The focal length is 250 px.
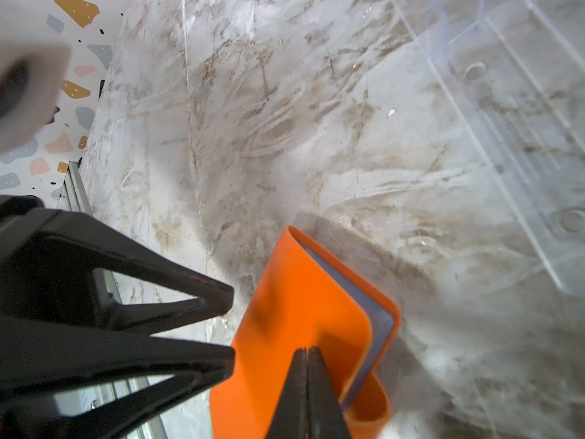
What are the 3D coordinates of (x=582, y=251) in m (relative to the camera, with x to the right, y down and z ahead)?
(0.091, 0.009, 0.072)

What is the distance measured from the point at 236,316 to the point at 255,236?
0.169ft

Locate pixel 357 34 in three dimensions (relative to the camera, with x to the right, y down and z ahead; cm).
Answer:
(3.6, -9.4, 13.5)

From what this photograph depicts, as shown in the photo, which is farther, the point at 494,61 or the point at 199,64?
the point at 199,64

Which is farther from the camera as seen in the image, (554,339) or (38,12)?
(38,12)

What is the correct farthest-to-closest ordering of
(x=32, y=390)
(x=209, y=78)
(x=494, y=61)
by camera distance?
(x=209, y=78), (x=494, y=61), (x=32, y=390)

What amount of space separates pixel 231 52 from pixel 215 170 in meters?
0.094

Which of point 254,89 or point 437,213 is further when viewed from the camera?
point 254,89

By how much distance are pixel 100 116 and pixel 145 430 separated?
436 millimetres

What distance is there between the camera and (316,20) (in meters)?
0.156

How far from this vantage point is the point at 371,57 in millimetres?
128

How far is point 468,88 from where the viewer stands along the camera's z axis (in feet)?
0.320

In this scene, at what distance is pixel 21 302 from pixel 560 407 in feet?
0.605

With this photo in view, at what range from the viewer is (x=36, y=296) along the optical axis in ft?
0.352

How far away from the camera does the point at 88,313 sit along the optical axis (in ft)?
0.399

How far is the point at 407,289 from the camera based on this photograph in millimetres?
104

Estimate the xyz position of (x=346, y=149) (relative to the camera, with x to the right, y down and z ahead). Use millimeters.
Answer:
(29, -34, 131)

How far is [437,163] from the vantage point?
102 mm

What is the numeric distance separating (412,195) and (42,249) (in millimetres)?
152

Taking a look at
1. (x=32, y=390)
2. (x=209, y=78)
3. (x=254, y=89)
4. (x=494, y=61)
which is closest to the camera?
(x=32, y=390)

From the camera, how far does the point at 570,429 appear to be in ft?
0.230

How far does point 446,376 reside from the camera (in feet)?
0.301
